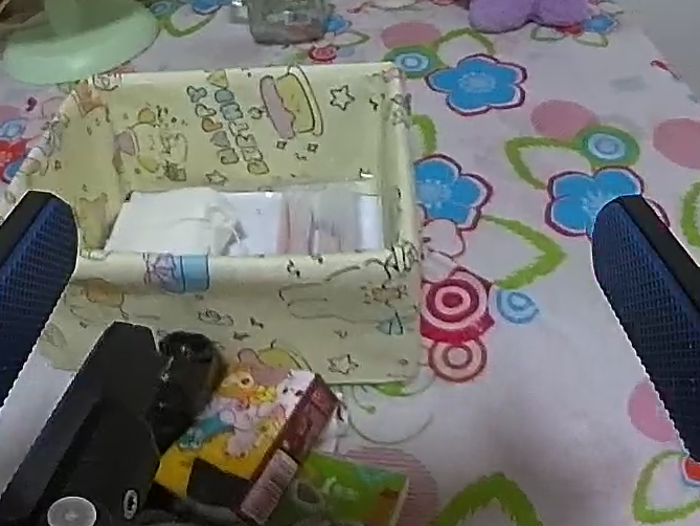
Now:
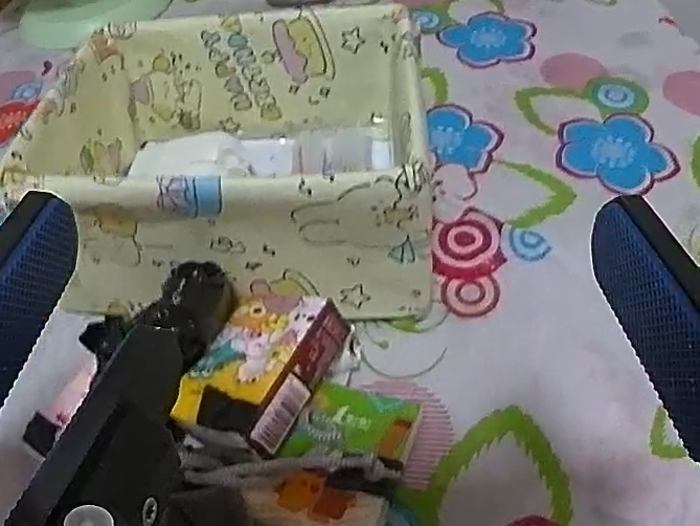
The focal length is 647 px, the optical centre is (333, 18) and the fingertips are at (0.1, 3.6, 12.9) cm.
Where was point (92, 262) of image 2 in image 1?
[79, 326]
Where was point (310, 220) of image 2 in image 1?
[298, 298]
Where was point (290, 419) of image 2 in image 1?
[278, 492]
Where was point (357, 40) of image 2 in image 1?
[346, 97]
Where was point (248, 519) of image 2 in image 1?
out of view
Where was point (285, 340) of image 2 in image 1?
[274, 414]
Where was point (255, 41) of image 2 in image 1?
[242, 97]
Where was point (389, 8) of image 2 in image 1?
[379, 65]
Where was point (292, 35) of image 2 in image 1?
[280, 91]
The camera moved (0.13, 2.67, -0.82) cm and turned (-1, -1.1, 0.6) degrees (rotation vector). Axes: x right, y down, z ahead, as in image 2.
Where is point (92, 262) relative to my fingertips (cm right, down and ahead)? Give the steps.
In image 1: (79, 326)
Lens distortion: too large to triangulate
Depth ≈ 28.0 cm
Right of the camera ≈ -11.6 cm
Down from the camera ≈ 11.7 cm
From the fingertips = (right, down, depth) − fingertips = (-11.6, 11.7, 28.0) − (0.1, 3.6, 12.9) = (-11.7, 8.1, 15.1) cm
Between the fingers? no
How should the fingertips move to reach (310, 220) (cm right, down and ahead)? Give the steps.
In image 1: (298, 298)
Lens distortion: too large to triangulate
Depth ≈ 25.7 cm
Right of the camera ≈ -1.0 cm
Down from the camera ≈ 8.3 cm
From the fingertips = (right, down, depth) − fingertips = (-1.0, 8.3, 25.7) − (0.1, 3.6, 12.9) = (-1.1, 4.7, 12.8) cm
Between the fingers? no
